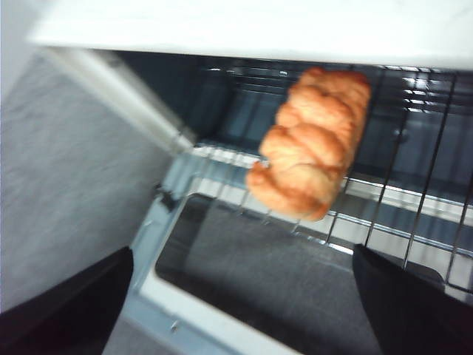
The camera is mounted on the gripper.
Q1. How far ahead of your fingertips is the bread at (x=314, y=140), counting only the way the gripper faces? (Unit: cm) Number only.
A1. 9

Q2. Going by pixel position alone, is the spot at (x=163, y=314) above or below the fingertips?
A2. below

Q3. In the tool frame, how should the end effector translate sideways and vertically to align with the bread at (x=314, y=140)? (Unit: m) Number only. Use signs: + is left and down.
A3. -0.04, -0.02

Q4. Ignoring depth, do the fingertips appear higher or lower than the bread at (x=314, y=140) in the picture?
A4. lower

